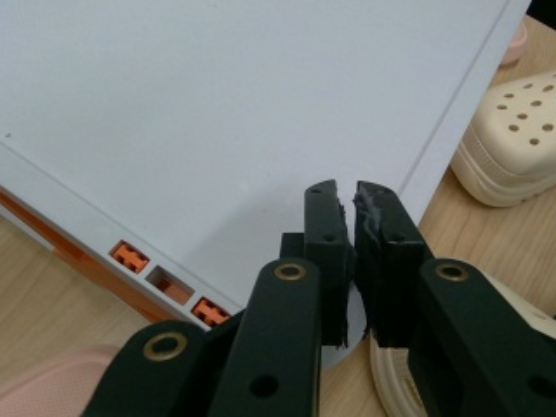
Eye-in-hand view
[request] How far is the surface at (485, 80) to the white lid @ (202, 131)? Measure in millimeters.
[reply] 114 mm
[request] What distance is the white lid @ (202, 131) from the camera at? Measure in millimeters.
[reply] 126 mm
[request] How far is it from the surface at (235, 294) over to the surface at (84, 171)? Measure in millimeters.
[reply] 58 mm
[request] Which is the far one, the surface at (541, 58) or the surface at (84, 171)?
[reply] the surface at (541, 58)
[request] What's the depth to the surface at (485, 80)? Measure in millimeters.
[reply] 147 mm
[request] Find the distance between the surface at (306, 185) and the camera. Measure in millimeters.
[reply] 121 mm
